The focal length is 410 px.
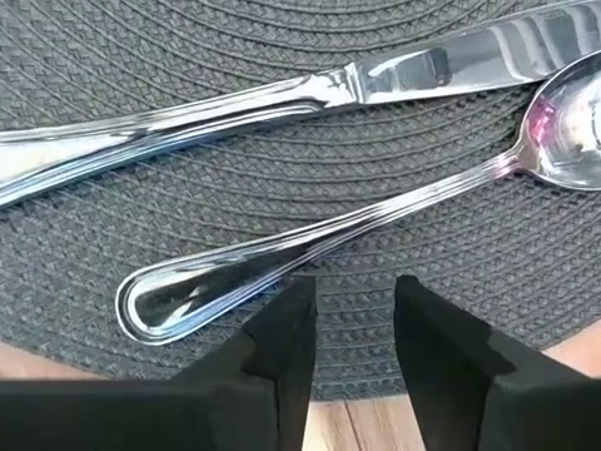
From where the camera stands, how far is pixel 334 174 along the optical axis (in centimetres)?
11.3

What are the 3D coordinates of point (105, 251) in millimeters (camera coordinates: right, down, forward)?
(-50, 7, 107)

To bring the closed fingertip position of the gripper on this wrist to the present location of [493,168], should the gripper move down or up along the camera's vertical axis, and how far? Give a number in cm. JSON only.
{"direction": "up", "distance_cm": 3.5}

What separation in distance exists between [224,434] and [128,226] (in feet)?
0.277

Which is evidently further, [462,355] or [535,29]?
[535,29]

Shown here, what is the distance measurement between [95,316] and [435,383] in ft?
0.280

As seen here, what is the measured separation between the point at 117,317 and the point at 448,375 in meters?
0.084

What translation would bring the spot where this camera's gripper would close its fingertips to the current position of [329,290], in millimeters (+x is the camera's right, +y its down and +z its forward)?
(-8, -1, 5)

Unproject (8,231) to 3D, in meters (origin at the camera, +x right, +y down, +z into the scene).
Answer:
(-0.074, 0.001, 0.106)

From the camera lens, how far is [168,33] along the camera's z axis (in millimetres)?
108

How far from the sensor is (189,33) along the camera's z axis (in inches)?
4.28

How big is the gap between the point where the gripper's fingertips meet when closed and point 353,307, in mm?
7

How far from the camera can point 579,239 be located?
119 millimetres

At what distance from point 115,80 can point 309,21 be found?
54mm

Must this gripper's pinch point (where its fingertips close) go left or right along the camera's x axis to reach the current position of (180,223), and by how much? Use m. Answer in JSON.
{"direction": "left", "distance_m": 0.048}

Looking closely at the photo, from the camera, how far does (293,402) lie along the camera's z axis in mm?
64

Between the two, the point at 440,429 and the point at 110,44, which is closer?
the point at 440,429

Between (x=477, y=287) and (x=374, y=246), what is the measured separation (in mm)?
34

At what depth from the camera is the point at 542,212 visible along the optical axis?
4.64 inches

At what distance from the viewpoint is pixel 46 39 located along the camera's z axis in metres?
0.105

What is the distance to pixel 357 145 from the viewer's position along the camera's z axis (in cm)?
11.4

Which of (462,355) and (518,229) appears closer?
(462,355)

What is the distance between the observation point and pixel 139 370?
0.362ft

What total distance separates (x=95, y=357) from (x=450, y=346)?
90mm

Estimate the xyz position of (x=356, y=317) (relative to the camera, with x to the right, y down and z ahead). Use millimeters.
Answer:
(16, 26, 114)
